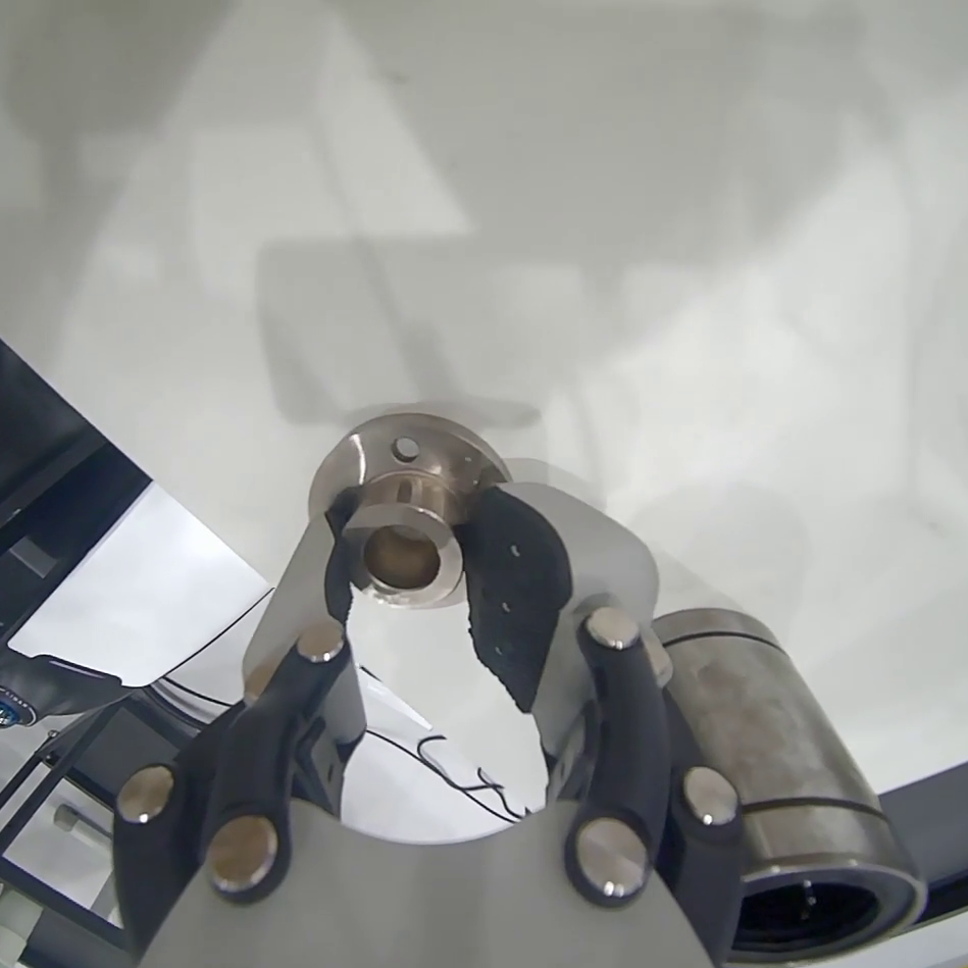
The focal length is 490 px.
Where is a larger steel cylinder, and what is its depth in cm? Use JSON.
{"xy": [772, 755], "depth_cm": 9.8}
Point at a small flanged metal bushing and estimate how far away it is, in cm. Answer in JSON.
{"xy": [403, 509], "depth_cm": 11.1}
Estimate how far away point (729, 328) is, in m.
0.102
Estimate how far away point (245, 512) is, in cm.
14.4
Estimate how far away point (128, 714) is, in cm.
108.4
